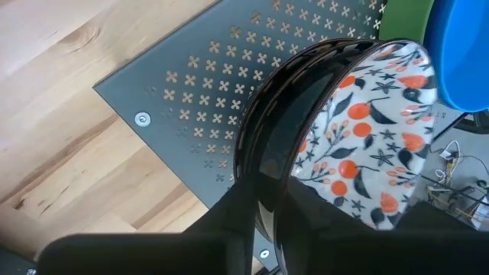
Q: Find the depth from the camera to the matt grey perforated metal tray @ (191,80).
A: about 6.2 inches
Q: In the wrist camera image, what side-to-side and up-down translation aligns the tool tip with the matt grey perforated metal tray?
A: 1.7 inches left and 1.4 inches up
